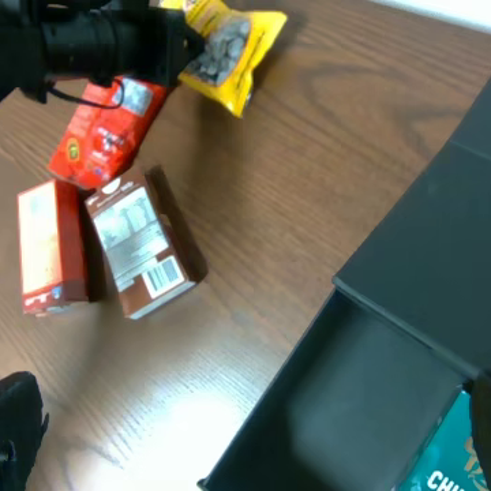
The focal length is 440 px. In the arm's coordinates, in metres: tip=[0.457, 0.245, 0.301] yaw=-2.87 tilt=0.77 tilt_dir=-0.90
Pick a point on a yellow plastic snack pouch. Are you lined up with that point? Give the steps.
Yellow plastic snack pouch: at (240, 33)
Going straight down, the gripper lands at: (378, 376)
Error right in the picture ≈ -0.112 m
Error up in the picture ≈ 0.343 m
Picture right, in the arm's axes = (cos(yaw), sin(yaw)) = (cos(-2.87), sin(-2.87)) = (-0.963, -0.268)
Picture up, in the arm's axes = (-sin(yaw), cos(yaw)) = (0.268, -0.963)
Move = error right × picture right + error up × picture up = -0.112 × (-0.963, -0.268) + 0.343 × (0.268, -0.963) = (0.200, -0.300) m
Goal = tip + move = (0.457, 0.245) + (0.200, -0.300) = (0.657, -0.055) m
Length of the move = √(0.200² + (-0.300)²) = 0.361 m
Lined up (within 0.02 m)? 0.361 ≥ 0.02, so no
